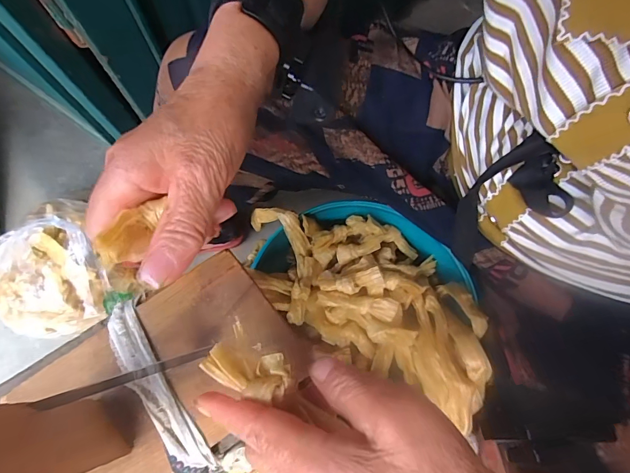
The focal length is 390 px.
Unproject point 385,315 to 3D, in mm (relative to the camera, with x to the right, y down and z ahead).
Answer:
(84, 95, 470)

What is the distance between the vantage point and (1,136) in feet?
2.528

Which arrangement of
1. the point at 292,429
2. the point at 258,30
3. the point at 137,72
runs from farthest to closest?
1. the point at 137,72
2. the point at 258,30
3. the point at 292,429

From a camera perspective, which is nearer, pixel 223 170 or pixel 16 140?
pixel 223 170

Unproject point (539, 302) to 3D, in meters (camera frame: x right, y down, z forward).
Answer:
(0.209, 0.061, 0.364)

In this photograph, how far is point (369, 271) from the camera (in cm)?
47.0

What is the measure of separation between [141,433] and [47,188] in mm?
671

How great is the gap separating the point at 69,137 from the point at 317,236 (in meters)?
0.602

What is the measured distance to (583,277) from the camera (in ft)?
1.142

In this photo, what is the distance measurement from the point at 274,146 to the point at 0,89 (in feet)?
2.622

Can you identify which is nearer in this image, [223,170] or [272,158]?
[223,170]

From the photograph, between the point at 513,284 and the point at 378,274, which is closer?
the point at 513,284

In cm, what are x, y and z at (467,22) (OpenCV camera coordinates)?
(34.6, -48.7, 89.0)

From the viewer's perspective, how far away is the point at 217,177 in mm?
190

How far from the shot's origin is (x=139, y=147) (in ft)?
0.620

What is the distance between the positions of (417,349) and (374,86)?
0.932ft

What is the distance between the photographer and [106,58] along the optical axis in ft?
1.312

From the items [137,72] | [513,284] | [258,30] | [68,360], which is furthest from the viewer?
[137,72]

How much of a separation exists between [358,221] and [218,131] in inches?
12.52

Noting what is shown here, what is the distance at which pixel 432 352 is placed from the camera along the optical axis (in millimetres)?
427

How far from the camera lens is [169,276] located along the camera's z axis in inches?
7.19

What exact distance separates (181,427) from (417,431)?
15.4cm

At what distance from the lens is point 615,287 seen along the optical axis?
346 millimetres
